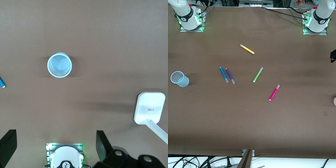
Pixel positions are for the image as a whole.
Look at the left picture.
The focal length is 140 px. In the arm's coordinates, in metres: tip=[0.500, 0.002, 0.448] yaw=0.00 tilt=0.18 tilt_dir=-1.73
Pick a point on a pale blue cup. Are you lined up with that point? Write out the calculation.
Pale blue cup: at (59, 65)
Spot straight below the gripper: (66, 70)
Error right in the picture ≈ -0.028 m
Error up in the picture ≈ 0.015 m
Picture right, in the arm's axes = (cos(yaw), sin(yaw)) = (cos(0.00), sin(0.00)) = (1.000, 0.000)
Picture up, in the arm's axes = (-sin(yaw), cos(yaw)) = (0.000, 1.000)
Move = error right * picture right + error up * picture up = -0.028 * (1.000, 0.000) + 0.015 * (0.000, 1.000) = (-0.028, 0.015) m
Goal = tip + move = (0.500, 0.002) + (-0.028, 0.015) = (0.472, 0.017) m
Distance to move = sqrt((-0.028)^2 + 0.015^2) = 0.032 m
Lined up (within 0.02 m)? 0.032 >= 0.02, so no
